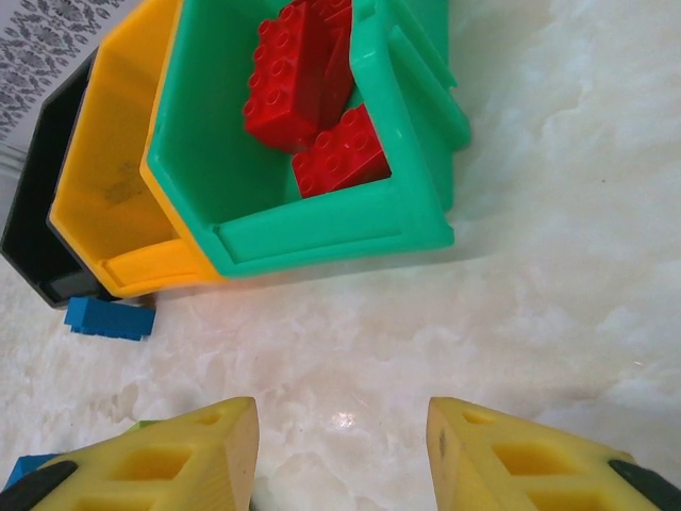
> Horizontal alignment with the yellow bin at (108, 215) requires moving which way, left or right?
left
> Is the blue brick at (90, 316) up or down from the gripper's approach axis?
down
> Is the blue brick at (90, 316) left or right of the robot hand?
left
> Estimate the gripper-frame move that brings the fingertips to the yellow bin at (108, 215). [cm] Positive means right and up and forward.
(-15.6, -2.2, 19.6)
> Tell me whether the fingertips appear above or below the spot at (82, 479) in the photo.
above
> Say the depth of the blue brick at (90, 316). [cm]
27.4
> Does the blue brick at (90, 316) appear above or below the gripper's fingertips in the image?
above
